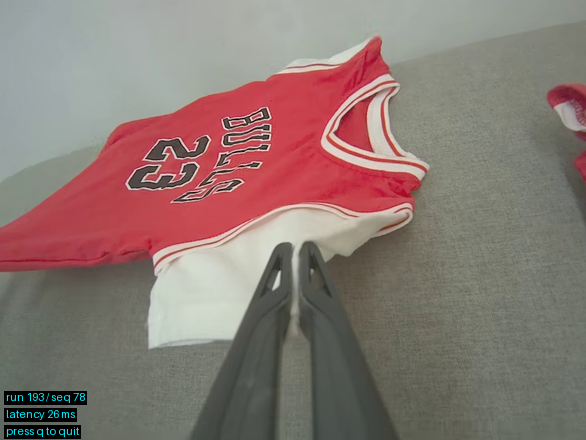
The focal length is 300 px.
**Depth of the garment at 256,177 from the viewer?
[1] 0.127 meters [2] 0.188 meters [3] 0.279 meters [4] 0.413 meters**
3

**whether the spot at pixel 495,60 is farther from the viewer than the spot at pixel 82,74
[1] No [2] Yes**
1

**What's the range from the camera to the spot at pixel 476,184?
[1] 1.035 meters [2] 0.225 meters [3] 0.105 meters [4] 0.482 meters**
2

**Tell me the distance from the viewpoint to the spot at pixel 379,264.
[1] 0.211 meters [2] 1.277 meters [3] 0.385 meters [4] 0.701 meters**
1

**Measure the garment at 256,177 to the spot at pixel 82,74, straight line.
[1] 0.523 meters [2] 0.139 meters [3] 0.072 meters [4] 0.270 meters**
1

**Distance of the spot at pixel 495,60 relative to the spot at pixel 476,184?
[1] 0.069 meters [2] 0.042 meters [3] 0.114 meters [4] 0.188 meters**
4

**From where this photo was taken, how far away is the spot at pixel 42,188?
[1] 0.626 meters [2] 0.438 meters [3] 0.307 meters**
2

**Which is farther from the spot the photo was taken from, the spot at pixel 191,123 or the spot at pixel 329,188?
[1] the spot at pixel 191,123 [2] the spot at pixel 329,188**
1

